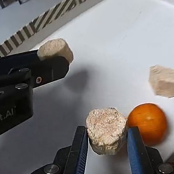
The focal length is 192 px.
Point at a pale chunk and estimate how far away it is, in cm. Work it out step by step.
Pixel: (166, 80)
Edges: (161, 96), (168, 67)
Apparent size = sqrt((168 - 161)**2 + (96 - 67)**2) = 30 px
Physical size ~ 2.7 cm
Distance = focal length * physical size / apparent size = 192 * 2.7 / 30 = 17.3 cm
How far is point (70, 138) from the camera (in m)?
0.17
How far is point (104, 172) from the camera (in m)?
0.14
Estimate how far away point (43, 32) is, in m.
0.25
